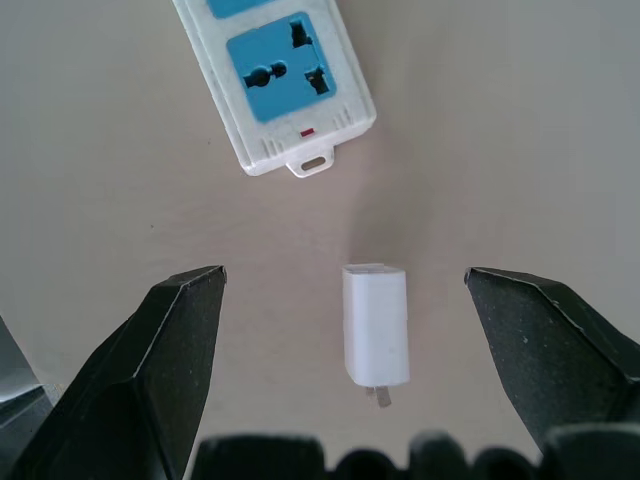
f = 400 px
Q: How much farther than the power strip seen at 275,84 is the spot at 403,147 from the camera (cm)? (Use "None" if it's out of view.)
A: 5.1
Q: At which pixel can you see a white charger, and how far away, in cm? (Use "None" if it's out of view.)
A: 374,325, 16.4 centimeters
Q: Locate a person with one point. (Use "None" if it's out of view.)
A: None
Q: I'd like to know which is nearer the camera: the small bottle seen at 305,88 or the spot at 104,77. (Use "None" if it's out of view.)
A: None
